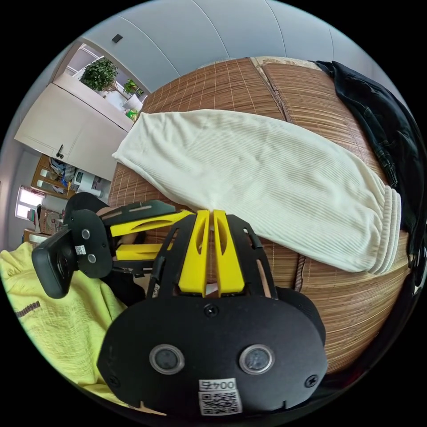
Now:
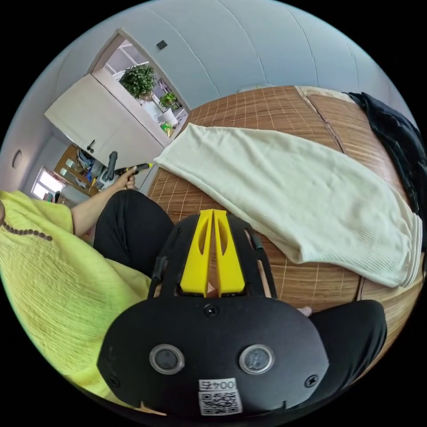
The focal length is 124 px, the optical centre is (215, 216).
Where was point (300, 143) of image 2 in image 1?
[231, 117]
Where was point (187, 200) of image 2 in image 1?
[137, 191]
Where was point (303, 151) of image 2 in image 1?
[233, 125]
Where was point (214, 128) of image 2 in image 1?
[160, 114]
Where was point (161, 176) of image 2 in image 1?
[119, 171]
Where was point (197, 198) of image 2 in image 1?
[143, 188]
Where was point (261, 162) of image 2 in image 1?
[192, 145]
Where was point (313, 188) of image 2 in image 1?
[239, 164]
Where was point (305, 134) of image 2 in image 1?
[245, 106]
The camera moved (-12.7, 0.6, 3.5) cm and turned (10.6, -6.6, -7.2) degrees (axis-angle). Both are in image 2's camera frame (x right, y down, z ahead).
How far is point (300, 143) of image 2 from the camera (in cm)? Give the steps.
In image 1: (231, 117)
Lens distortion: too large to triangulate
Estimated depth ≈ 25.7 cm
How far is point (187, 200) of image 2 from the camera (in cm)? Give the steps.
In image 1: (137, 191)
Lens distortion: too large to triangulate
Estimated depth ≈ 38.7 cm
